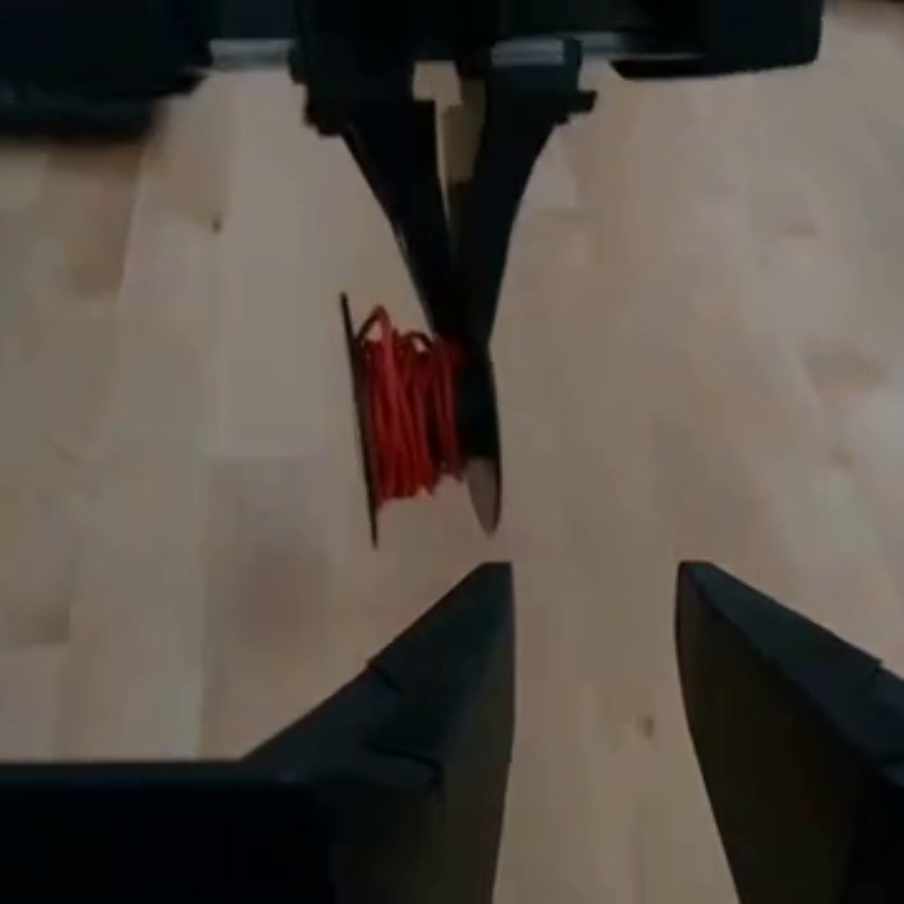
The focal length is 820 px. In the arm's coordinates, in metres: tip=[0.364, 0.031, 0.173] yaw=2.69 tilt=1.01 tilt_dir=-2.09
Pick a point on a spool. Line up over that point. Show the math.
Spool: at (413, 415)
Where the gripper would land: (487, 861)
Offset right in the picture ≈ -0.031 m
Offset up in the picture ≈ 0.085 m
Picture right, in the arm's axes = (cos(yaw), sin(yaw)) = (cos(2.69), sin(2.69)) = (-0.900, 0.436)
Picture up, in the arm's axes = (-sin(yaw), cos(yaw)) = (-0.436, -0.900)
Move = offset right × picture right + offset up × picture up = -0.031 × (-0.900, 0.436) + 0.085 × (-0.436, -0.900) = (-0.009, -0.090) m
New position = tip + move = (0.364, 0.031) + (-0.009, -0.090) = (0.355, -0.059) m
Length of the move = √((-0.009)² + (-0.090)²) = 0.090 m
Lined up already (within 0.02 m)? 0.090 ≥ 0.02, so no
